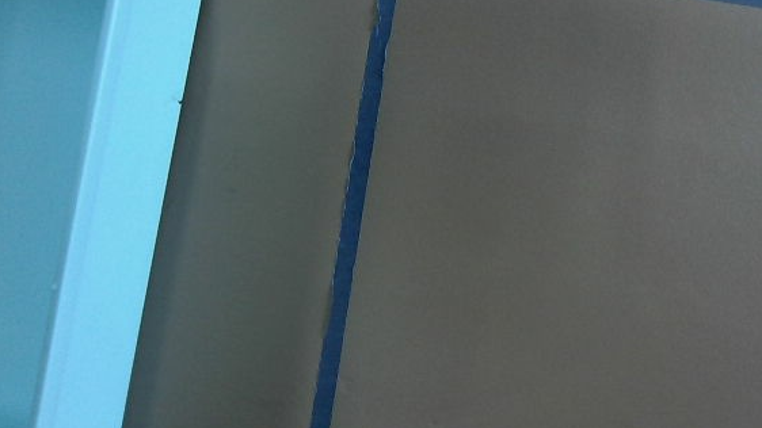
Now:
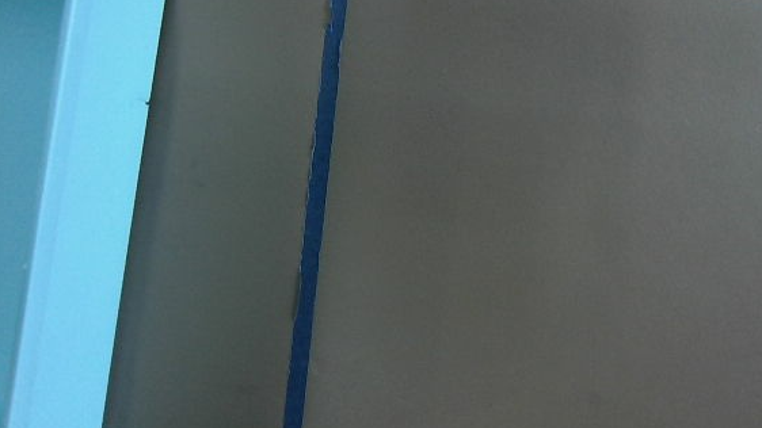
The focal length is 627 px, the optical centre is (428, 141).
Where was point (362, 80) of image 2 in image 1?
[407, 88]
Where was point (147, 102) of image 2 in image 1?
[179, 101]
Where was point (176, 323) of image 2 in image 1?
[201, 332]
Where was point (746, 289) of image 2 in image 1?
out of view
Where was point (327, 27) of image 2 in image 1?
[373, 30]
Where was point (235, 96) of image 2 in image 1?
[272, 98]
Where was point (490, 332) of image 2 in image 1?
[527, 359]
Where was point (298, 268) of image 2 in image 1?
[331, 282]
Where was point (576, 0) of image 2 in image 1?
[639, 14]
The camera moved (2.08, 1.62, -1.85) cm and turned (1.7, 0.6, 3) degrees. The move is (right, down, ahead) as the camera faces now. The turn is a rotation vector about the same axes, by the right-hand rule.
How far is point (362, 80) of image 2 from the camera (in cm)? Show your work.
Same point in image 1: (407, 88)
Lens distortion: small
With the camera's turn undone = (407, 88) rotated by (-1.7, -0.6, -3) degrees = (398, 108)
Parallax in x = 398 - 362 = 36 px
Pixels from centre = 398 - 428 = -30 px
Depth = (focal length * move right - pixels from centre * move ahead) / parallax = (627 * 2.08 - (-30) * (-1.85)) / 36 = (1304.16 - 55.5) / 36 = 1248.66 / 36 = 34.7 cm
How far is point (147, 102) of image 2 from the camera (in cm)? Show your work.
Same point in image 1: (179, 101)
Lens distortion: small
With the camera's turn undone = (179, 101) rotated by (-1.7, -0.6, -3) degrees = (170, 133)
Parallax in y = 133 - 102 = 31 px
Pixels from centre = 133 - 141 = -8 px
Depth = (focal length * move down - pixels from centre * move ahead) / parallax = (627 * 1.62 - (-8) * (-1.85)) / 31 = (1015.74 - 14.8) / 31 = 1000.94 / 31 = 32.3 cm
